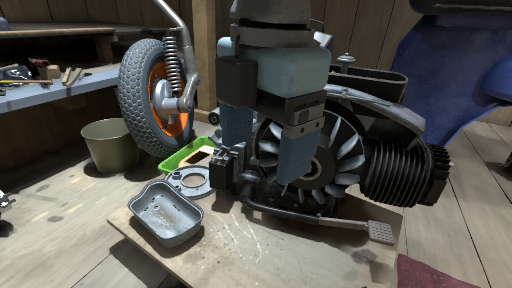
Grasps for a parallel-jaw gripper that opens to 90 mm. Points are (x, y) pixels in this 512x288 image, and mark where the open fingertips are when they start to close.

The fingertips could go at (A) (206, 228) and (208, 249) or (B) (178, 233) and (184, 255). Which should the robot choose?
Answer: B

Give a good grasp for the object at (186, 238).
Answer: [[151, 244], [197, 243]]

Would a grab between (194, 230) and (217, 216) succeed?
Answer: No

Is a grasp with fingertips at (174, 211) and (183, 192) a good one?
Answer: Yes

